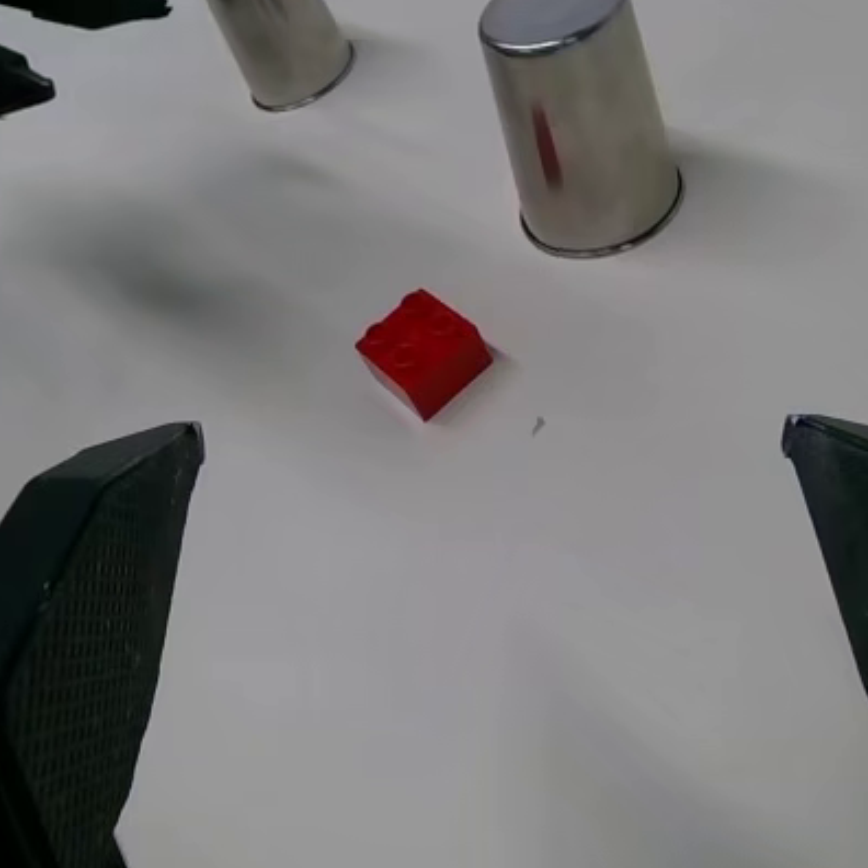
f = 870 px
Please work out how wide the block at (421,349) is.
32 mm
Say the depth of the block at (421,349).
267 mm
